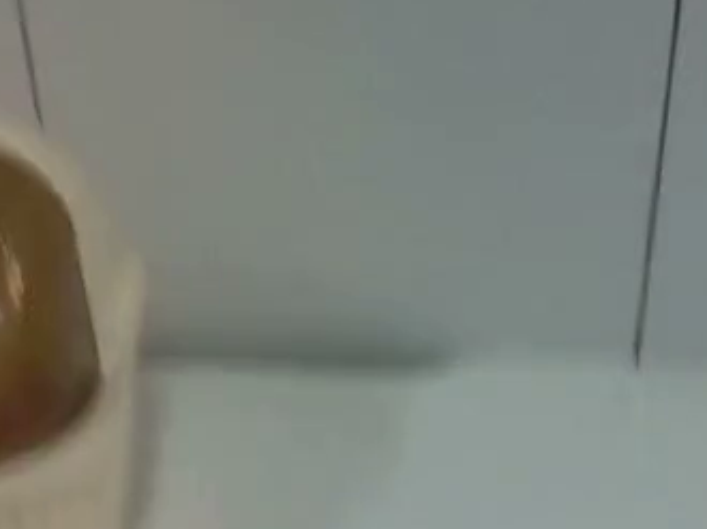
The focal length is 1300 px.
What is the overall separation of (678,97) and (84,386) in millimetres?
395

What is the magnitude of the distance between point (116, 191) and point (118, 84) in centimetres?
7.6

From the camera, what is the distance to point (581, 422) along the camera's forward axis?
87.3cm

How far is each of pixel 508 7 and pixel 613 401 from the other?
0.941 ft

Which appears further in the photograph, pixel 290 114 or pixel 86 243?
pixel 290 114

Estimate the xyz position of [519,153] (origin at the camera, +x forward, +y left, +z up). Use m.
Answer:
(0.822, -0.104, 0.070)

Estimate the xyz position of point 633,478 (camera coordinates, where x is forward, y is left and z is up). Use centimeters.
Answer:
(81.4, -17.7, -13.6)

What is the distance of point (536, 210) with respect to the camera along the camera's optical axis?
2.765ft

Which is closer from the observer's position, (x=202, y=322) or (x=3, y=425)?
(x=3, y=425)

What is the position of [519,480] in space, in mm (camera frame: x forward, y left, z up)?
(815, -105, -137)

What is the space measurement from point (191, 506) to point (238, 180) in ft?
0.69

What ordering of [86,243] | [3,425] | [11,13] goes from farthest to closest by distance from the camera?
[11,13], [86,243], [3,425]

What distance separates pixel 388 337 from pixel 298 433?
0.10 m

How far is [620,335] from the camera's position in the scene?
2.909 ft

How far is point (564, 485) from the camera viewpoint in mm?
809

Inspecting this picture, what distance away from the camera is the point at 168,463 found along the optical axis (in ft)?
2.76

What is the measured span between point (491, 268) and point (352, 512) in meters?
0.19

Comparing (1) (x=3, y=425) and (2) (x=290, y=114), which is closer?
(1) (x=3, y=425)

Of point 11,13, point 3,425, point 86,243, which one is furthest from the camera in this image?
point 11,13

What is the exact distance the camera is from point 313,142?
2.741 feet

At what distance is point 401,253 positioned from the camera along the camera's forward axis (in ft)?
2.86

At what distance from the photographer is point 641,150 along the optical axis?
31.95 inches

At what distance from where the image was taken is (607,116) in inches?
31.57
